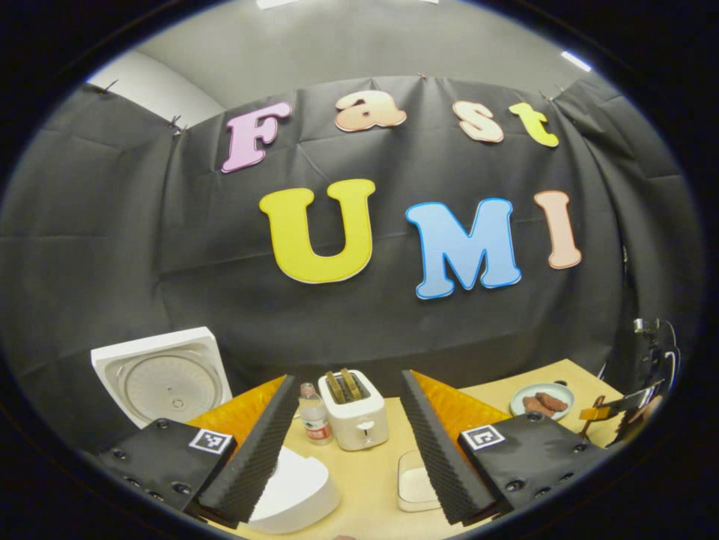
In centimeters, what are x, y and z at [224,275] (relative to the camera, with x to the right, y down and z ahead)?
(-46.3, 2.0, 72.7)

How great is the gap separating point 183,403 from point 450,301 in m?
0.762

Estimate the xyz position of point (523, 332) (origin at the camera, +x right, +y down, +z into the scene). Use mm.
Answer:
(586, 245, 675)

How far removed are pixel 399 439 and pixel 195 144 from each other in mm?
1449

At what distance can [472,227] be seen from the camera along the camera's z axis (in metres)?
0.676

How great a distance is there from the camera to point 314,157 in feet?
2.292

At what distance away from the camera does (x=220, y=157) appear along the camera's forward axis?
72.3cm

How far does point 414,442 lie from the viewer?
470 millimetres

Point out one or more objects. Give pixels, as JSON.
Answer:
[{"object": "rice cooker", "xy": [294, 495]}]

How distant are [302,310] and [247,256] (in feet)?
0.897

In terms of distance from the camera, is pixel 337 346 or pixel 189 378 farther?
pixel 337 346

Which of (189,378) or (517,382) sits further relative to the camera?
(517,382)

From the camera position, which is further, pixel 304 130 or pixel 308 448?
pixel 304 130

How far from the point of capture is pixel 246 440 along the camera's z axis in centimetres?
6.4

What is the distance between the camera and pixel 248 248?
71.8cm

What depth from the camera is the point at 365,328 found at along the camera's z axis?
71.2 centimetres

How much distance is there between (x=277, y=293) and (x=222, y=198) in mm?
445

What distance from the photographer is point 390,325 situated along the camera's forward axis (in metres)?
0.707
